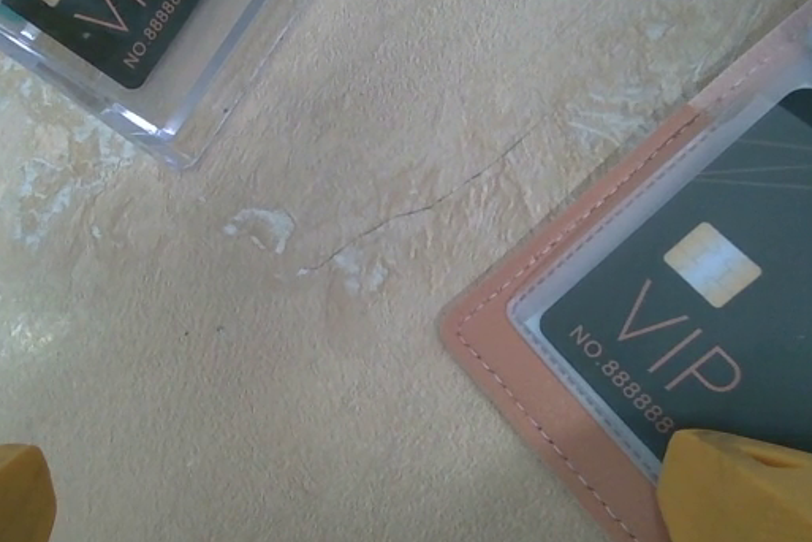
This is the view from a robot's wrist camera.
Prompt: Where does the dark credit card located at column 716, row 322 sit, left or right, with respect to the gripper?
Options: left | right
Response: right

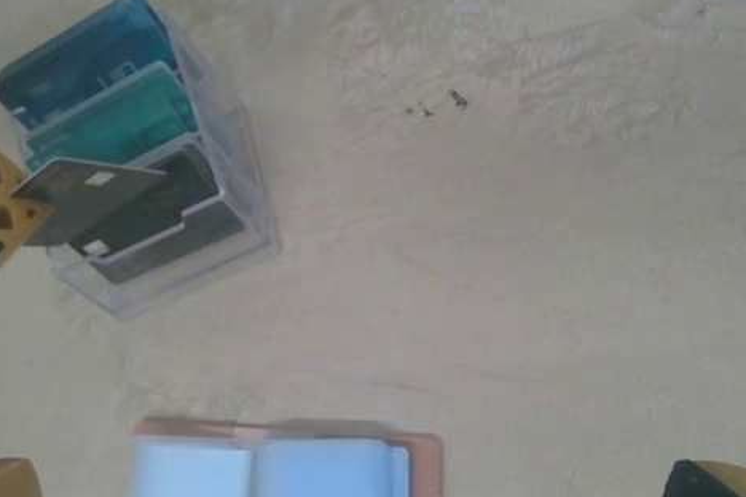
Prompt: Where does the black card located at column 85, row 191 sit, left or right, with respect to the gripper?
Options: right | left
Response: left

